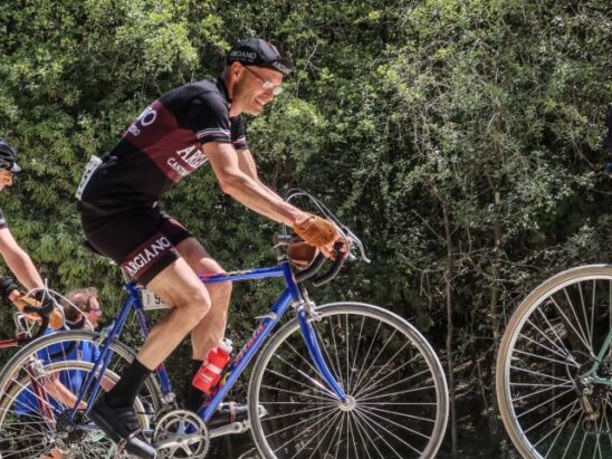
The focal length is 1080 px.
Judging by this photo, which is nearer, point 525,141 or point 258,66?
point 258,66

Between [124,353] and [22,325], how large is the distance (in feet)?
3.65

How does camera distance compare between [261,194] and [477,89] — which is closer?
[261,194]

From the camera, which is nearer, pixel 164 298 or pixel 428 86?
pixel 164 298

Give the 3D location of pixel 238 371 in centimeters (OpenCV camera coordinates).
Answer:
(-34, 71, 539)

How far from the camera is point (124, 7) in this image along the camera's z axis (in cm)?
1368

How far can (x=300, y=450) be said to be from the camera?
5673 mm

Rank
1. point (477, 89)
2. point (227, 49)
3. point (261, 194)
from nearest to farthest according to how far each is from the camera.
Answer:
point (261, 194), point (477, 89), point (227, 49)

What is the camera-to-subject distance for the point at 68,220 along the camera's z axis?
1435 cm

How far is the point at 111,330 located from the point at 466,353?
10402mm

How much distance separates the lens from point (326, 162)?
14.8 metres

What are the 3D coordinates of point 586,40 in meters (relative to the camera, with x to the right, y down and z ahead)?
(3.03, -2.04, 12.03)

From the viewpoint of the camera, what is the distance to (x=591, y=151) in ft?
45.0

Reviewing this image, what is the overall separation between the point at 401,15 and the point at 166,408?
27.7 feet

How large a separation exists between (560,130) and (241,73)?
7.48 meters

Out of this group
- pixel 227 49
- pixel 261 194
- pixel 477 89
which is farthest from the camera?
pixel 227 49

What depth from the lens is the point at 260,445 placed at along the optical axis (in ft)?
17.5

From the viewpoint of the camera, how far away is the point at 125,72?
14254mm

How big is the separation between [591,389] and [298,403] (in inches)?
59.2

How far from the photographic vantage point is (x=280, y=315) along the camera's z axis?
5487mm

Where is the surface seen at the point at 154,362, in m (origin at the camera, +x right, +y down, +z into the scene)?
(-0.74, 0.65, 5.25)

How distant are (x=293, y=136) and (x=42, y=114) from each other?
3584mm

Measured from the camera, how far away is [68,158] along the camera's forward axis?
1431cm
